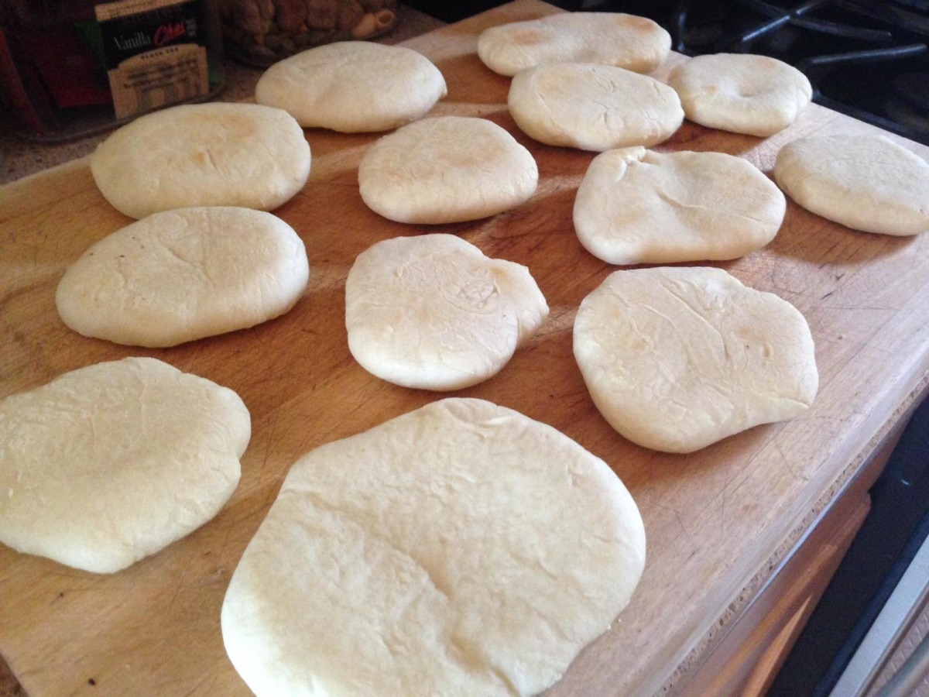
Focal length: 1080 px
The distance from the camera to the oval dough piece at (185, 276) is 507 millimetres.
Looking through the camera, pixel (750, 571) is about 451 millimetres away.
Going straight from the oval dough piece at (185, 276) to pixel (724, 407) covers 255 millimetres.
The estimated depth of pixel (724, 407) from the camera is 475 millimetres.
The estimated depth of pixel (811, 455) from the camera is 476 millimetres.
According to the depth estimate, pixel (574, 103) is 627 millimetres from the camera.
